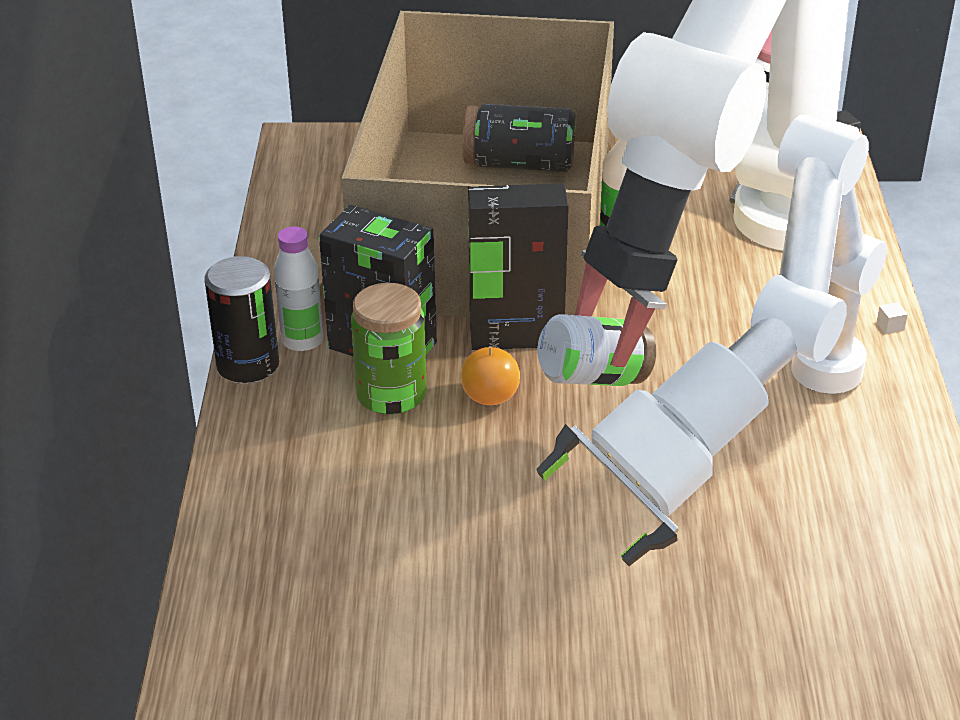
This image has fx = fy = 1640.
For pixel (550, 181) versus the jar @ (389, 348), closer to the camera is the jar @ (389, 348).
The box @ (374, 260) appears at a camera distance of 1.7 metres.
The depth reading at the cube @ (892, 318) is 1.8 metres.
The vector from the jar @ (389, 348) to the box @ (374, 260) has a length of 0.1 metres.
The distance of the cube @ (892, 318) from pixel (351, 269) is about 0.6 metres.
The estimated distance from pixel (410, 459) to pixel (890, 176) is 2.2 metres.
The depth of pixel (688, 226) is 1.9 metres.
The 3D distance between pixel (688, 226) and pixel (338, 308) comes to 0.5 metres.
